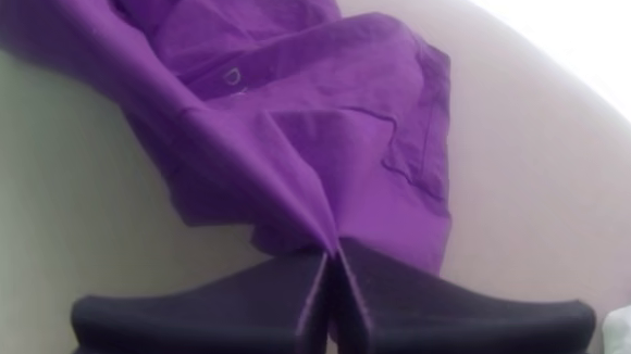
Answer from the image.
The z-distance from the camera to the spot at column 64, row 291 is 22cm.
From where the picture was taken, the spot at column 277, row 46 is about 24cm away.
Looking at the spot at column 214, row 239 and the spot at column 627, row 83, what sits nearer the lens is the spot at column 214, row 239.
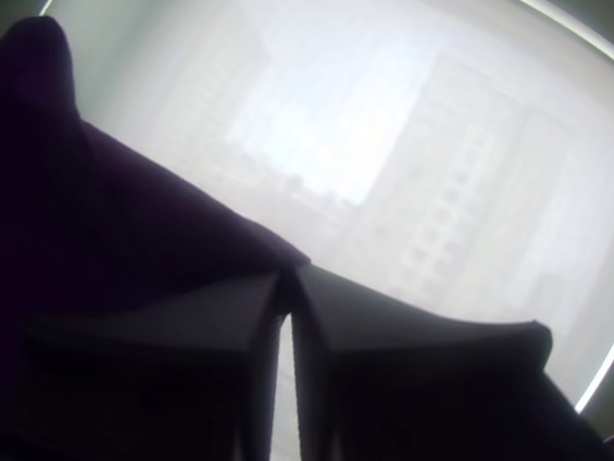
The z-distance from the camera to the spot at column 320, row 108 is 75cm.
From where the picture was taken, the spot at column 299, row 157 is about 76cm away.
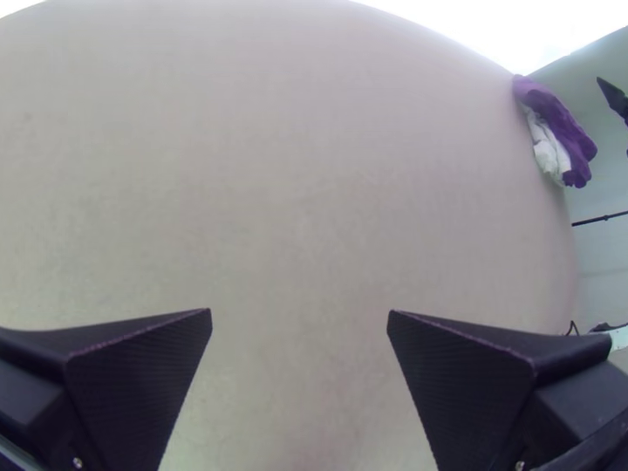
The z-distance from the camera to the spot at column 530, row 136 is 54cm.
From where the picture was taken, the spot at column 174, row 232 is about 21cm away.
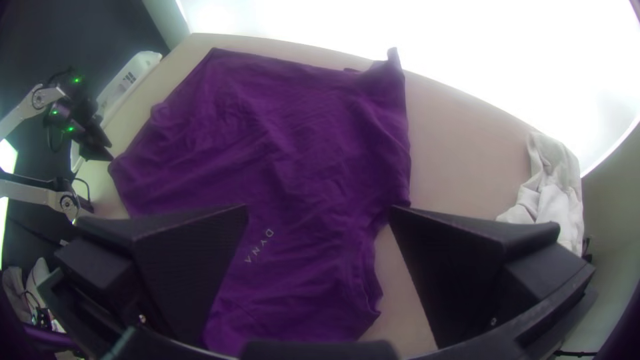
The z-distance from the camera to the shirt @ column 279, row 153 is 34cm.
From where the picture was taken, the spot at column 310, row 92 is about 40cm away.
